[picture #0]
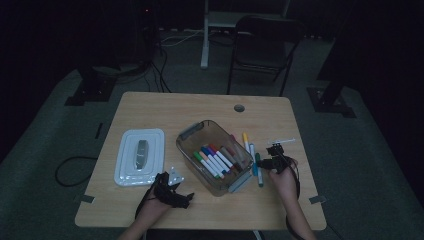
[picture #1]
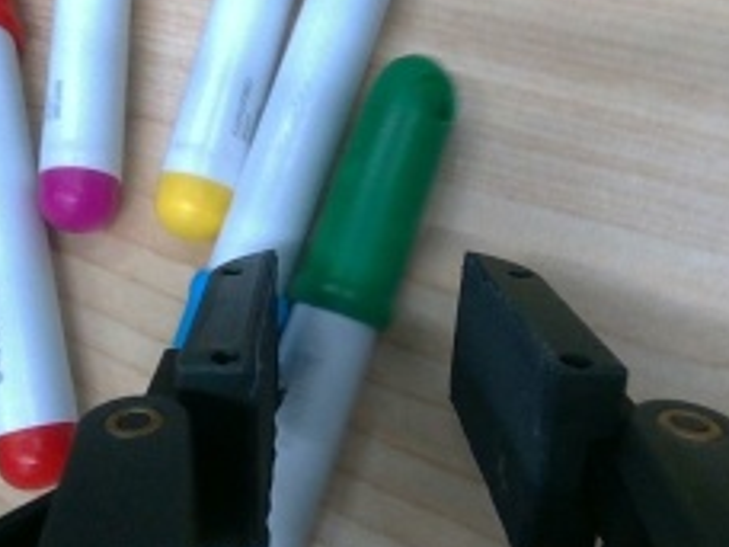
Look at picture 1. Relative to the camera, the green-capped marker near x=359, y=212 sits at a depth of 115 millimetres.
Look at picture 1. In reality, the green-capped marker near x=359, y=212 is 16 millimetres wide.
